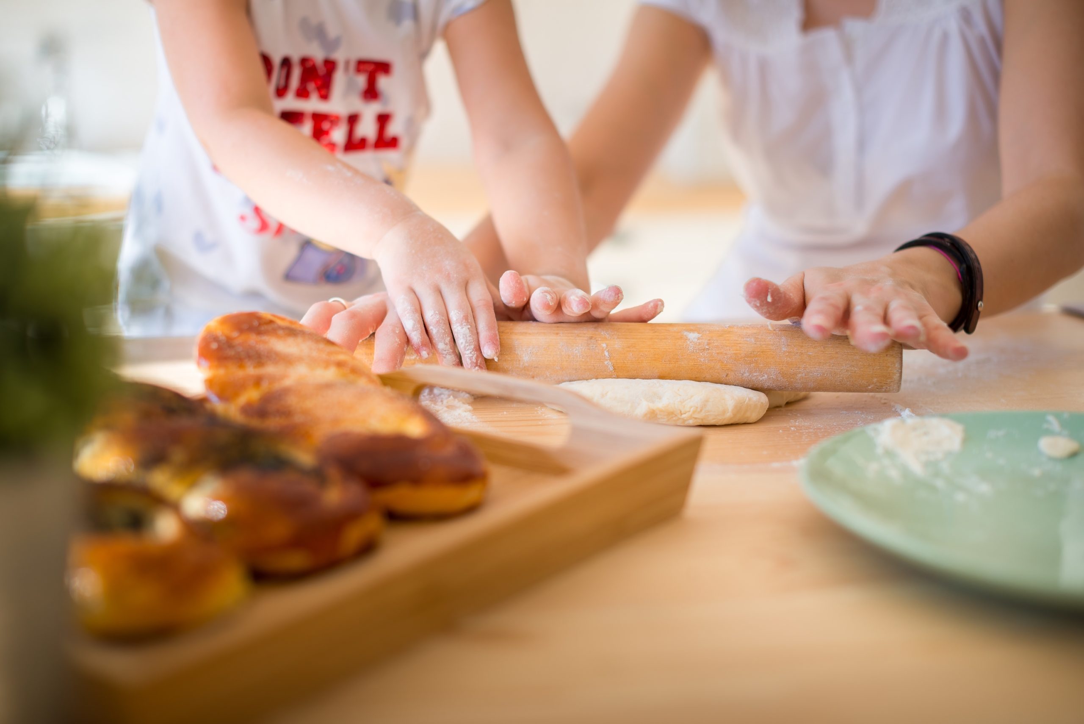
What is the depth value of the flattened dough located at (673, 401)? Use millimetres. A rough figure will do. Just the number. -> 719
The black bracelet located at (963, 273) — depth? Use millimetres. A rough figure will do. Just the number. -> 806
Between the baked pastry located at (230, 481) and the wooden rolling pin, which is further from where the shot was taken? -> wooden rolling pin
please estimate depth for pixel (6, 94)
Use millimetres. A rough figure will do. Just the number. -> 385
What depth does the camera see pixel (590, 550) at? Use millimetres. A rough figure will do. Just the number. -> 517
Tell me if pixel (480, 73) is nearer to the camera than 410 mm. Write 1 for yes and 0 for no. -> 0
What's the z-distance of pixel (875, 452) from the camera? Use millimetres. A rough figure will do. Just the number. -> 577
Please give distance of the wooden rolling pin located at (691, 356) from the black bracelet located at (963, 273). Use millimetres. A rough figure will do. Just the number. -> 212
